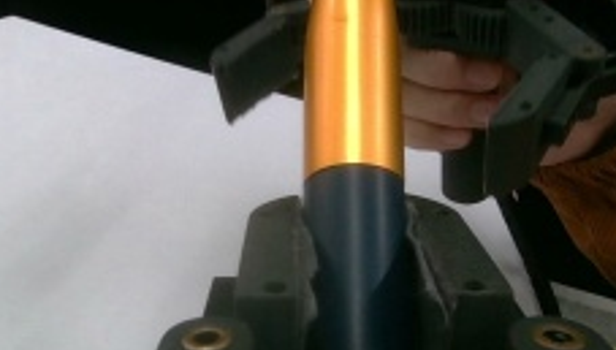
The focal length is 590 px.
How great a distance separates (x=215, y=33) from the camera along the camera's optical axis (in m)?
1.031

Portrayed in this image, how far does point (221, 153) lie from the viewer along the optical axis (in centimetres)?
42.2

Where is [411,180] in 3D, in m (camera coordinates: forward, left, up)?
(0.451, -0.078, -0.005)

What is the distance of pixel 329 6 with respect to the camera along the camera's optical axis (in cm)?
9.8

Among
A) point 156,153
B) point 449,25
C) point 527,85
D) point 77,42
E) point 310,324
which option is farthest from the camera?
point 77,42

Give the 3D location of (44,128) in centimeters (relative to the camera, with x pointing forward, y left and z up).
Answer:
(39.2, 17.7, 3.1)

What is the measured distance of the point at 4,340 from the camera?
8.97 inches

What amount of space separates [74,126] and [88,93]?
0.205 ft

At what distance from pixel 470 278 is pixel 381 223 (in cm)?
1.4

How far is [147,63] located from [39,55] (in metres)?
0.093

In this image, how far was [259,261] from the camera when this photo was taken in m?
0.076

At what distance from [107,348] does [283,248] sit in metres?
0.187

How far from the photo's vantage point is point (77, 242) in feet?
0.961

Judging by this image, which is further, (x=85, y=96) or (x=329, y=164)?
(x=85, y=96)

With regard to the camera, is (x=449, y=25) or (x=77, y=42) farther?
(x=77, y=42)

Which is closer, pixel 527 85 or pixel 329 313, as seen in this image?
pixel 329 313

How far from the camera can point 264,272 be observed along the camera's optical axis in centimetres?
7.3

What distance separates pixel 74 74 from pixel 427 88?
0.349 metres

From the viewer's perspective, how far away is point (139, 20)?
1066 mm

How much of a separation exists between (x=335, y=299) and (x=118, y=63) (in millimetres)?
497

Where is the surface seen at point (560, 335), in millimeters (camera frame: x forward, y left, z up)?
(66, -28, -18)

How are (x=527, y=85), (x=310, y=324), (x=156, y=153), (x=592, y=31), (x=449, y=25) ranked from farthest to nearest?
(x=156, y=153), (x=449, y=25), (x=592, y=31), (x=527, y=85), (x=310, y=324)

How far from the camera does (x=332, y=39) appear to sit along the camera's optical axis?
9.5 cm
